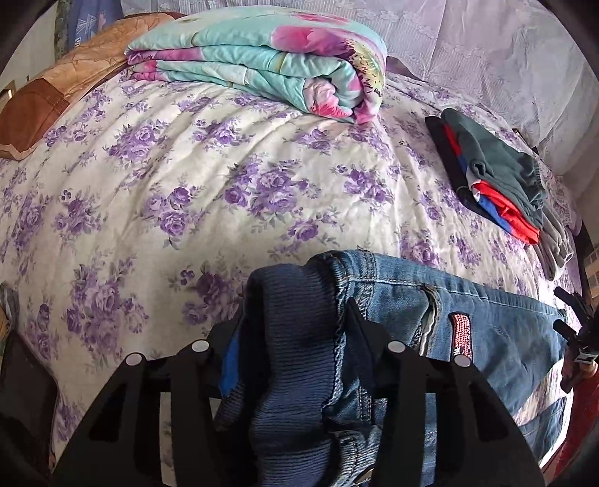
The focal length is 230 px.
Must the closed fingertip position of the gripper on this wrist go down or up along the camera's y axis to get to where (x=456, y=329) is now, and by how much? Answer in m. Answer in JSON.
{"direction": "down", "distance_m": 0.033}

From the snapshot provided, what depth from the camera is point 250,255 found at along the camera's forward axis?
15.1 cm

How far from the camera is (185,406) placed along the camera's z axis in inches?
1.81

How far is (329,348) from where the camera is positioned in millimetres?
103

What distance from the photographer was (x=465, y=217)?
10.34 inches

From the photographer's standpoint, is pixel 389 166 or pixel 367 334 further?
pixel 389 166

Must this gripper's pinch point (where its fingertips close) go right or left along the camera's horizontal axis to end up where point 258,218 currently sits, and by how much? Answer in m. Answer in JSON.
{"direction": "left", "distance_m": 0.029}

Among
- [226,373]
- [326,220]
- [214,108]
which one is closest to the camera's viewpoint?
[226,373]

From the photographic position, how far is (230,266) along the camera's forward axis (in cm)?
14.5

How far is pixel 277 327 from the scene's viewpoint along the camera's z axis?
0.320 feet

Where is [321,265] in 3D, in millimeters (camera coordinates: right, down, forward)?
(13, 10, 123)

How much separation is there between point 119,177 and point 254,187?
126mm

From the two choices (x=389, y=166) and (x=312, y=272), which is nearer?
(x=312, y=272)

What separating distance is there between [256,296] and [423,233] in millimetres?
185

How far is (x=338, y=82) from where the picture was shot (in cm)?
22.9

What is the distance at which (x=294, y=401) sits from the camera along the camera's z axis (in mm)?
85

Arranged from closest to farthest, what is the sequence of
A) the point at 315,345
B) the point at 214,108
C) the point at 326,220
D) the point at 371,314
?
the point at 315,345 < the point at 371,314 < the point at 326,220 < the point at 214,108

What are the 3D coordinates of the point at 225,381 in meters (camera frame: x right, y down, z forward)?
(-0.024, 0.045, 0.065)

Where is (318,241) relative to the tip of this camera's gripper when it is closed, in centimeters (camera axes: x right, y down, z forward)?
(1.5, -3.8, 3.4)

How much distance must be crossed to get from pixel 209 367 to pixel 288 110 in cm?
28.2

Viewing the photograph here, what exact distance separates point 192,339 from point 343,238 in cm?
12.5

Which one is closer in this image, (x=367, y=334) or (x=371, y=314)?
(x=367, y=334)

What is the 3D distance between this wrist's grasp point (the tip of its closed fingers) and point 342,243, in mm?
61

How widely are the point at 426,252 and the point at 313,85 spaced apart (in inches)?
9.20

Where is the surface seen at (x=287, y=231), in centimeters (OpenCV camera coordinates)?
(-0.7, -1.0, 16.4)

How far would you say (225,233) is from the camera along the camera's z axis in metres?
0.15

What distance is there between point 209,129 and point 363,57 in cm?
20.0
